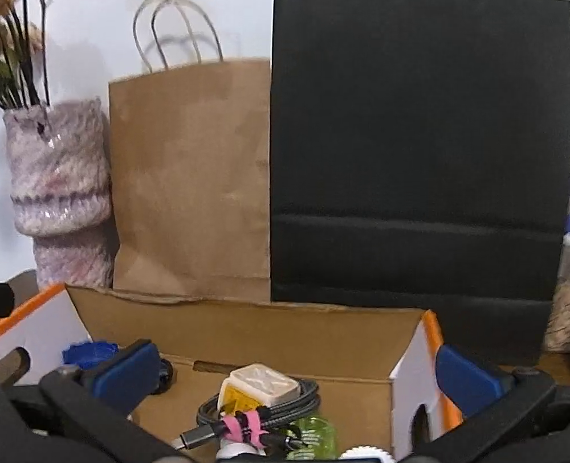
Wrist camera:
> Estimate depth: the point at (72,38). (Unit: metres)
Roughly 0.483 metres.
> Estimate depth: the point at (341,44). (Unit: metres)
Roughly 0.312 metres.
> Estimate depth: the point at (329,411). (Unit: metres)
Roughly 0.301 metres.
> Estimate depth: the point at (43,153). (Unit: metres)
Roughly 0.404 metres.
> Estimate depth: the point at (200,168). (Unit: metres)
Roughly 0.418 metres.
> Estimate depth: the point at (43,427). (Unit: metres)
Roughly 0.074 metres.
